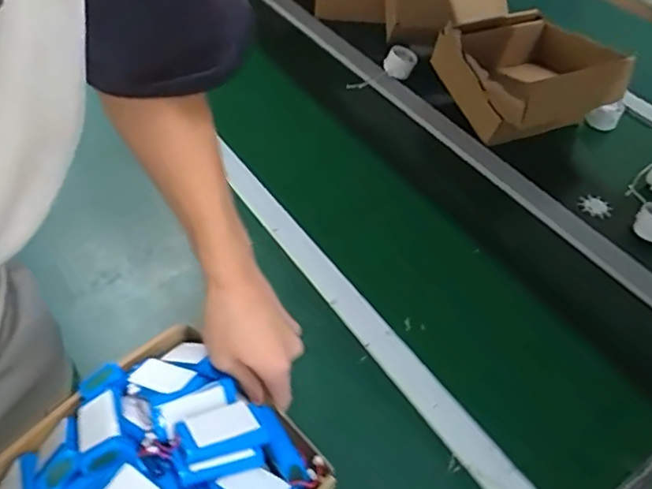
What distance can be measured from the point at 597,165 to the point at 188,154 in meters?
0.720

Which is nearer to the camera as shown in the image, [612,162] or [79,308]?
[79,308]

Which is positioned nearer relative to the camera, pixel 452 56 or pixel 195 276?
pixel 195 276

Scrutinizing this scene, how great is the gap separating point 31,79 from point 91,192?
440mm

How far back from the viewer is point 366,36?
44.13 inches

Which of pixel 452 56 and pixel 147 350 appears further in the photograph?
pixel 452 56

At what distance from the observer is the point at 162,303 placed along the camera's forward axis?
730mm

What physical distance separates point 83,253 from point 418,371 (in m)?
0.425

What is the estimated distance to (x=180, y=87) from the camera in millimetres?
435

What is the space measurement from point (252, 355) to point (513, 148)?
70.4 cm

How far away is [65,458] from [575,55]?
0.893 m

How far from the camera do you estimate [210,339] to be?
0.495 meters

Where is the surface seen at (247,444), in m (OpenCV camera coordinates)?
(-0.061, 0.155, 0.459)

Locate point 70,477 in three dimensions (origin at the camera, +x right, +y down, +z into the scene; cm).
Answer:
(-19.3, 17.6, 44.9)

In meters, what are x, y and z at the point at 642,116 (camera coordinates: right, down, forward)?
(0.536, -0.217, 1.001)

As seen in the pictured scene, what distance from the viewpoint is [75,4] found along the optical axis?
0.314m

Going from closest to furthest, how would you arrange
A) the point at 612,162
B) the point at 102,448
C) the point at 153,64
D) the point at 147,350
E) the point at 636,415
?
the point at 153,64
the point at 102,448
the point at 147,350
the point at 636,415
the point at 612,162

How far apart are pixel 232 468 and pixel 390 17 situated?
2.924 feet

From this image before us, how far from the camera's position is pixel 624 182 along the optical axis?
88.0cm

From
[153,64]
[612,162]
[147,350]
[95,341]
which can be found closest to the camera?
[153,64]

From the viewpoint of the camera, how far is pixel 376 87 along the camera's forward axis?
3.355ft

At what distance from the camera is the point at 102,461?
44.1cm

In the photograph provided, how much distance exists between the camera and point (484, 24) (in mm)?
1013
